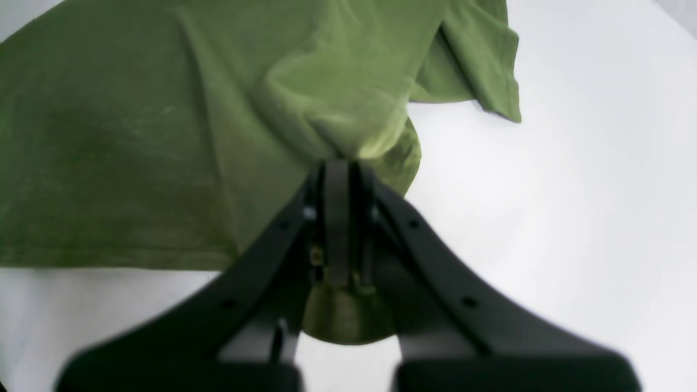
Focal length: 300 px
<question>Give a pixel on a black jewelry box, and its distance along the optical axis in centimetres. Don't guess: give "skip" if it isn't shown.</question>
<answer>skip</answer>
